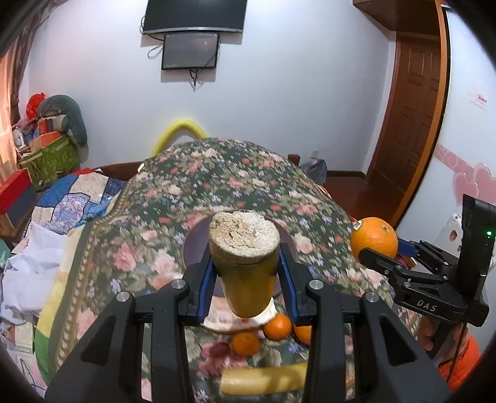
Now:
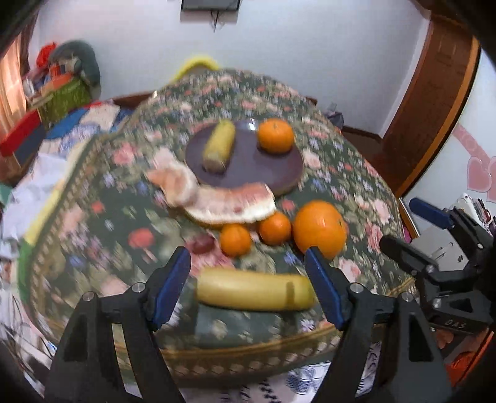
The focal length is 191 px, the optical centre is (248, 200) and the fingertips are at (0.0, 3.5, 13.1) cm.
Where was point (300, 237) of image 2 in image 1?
[300, 333]
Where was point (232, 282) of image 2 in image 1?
[249, 379]
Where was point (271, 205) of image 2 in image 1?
[272, 309]
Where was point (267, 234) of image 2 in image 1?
[271, 333]
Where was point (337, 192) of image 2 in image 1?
[330, 274]
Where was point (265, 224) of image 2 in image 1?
[269, 326]
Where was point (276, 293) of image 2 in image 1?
[285, 380]
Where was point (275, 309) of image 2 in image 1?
[286, 389]
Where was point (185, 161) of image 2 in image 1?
[184, 264]
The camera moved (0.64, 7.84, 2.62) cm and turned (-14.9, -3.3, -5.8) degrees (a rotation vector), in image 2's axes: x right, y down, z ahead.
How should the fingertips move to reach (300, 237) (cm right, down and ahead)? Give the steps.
Match in image 1: (300, 333)
Lens distortion: too large to triangulate
Estimated depth ≈ 19.3 cm
Right of the camera ≈ 5.5 cm
Down from the camera ≈ 3.9 cm
Offset = (right, down, depth) - fingertips = (5.5, 3.9, 19.3) - (0.0, 3.5, 13.1) = (5.5, 0.4, 6.2) cm
Is that point where the fingertips would close? no
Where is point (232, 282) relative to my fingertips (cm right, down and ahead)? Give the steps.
Match in image 1: (249, 379)
Lens distortion: too large to triangulate
Estimated depth ≈ 14.8 cm
Right of the camera ≈ -1.4 cm
Down from the camera ≈ 6.8 cm
Offset = (right, down, depth) - fingertips = (-1.4, 6.8, 14.8) - (0.0, 3.5, 13.1) = (-1.4, 3.3, 1.7) cm
Is that point where the fingertips would close? no
